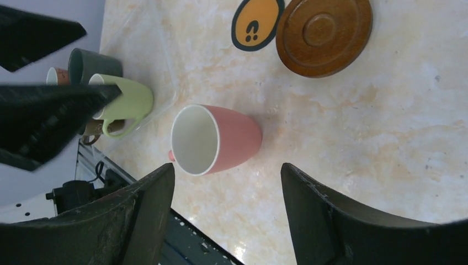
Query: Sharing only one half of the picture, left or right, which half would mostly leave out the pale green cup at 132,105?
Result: right
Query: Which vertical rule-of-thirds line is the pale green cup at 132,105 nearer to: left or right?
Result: left
